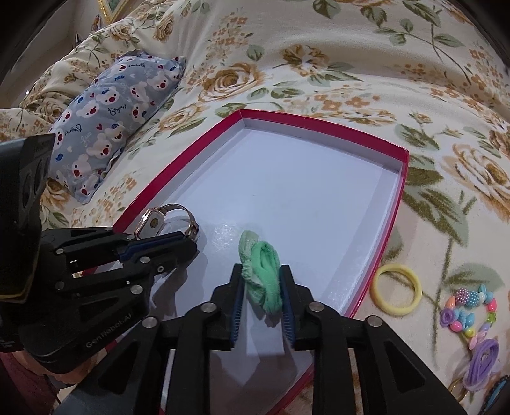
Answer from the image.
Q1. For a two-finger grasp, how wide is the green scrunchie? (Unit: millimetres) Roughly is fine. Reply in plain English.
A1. The physical width of the green scrunchie comes out to 23mm.

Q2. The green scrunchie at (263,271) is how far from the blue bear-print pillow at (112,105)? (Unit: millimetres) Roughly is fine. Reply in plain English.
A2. The green scrunchie lies at a distance from the blue bear-print pillow of about 595mm.

